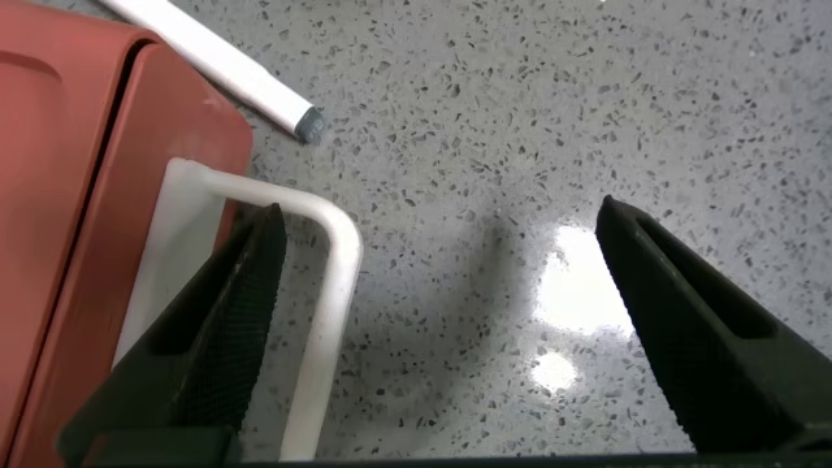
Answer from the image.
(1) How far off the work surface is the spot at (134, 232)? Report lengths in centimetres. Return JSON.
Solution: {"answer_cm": 6.2}
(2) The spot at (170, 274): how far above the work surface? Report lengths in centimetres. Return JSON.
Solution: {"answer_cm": 5.0}
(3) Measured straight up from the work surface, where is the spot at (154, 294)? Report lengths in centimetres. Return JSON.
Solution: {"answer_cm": 5.5}
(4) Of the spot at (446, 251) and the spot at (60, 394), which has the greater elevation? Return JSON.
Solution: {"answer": "spot at (60, 394)"}
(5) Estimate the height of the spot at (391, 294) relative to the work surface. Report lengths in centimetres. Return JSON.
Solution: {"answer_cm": 0.0}
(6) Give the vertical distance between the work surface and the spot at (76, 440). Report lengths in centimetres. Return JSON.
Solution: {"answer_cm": 10.3}
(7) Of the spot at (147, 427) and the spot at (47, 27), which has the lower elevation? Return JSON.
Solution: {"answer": "spot at (47, 27)"}
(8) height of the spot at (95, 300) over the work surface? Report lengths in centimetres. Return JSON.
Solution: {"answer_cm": 6.7}
